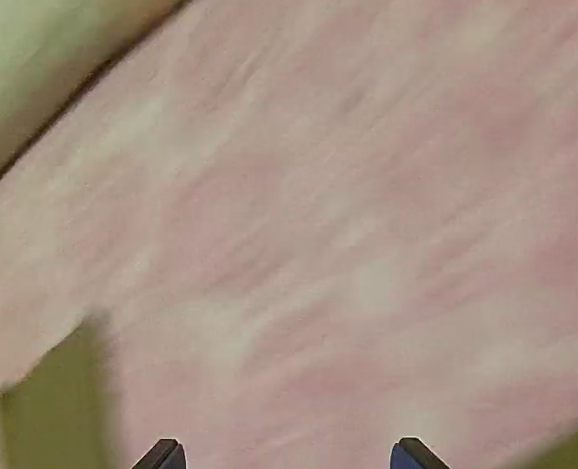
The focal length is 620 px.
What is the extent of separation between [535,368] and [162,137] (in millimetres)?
290

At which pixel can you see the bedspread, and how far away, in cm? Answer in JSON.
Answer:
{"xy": [405, 102], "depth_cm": 27.1}

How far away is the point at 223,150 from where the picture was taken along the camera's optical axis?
344mm

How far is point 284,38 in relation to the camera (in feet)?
1.17

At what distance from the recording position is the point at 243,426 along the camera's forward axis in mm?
244

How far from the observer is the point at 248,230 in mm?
300

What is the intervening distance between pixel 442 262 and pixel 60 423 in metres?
0.23

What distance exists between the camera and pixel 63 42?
0.51m

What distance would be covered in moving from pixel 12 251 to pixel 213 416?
30.2 cm

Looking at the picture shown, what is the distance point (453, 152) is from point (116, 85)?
1.096 ft

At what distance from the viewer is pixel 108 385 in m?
0.31

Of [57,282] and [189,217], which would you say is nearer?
[189,217]

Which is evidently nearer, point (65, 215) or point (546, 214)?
point (546, 214)

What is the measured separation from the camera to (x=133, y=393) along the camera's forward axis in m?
0.30

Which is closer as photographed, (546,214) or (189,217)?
(546,214)

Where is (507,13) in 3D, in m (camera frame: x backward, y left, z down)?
(-0.254, -0.097, -0.101)

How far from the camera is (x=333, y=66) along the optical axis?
31.7 cm

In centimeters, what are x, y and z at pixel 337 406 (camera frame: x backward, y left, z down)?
(-22.0, -1.8, 6.3)
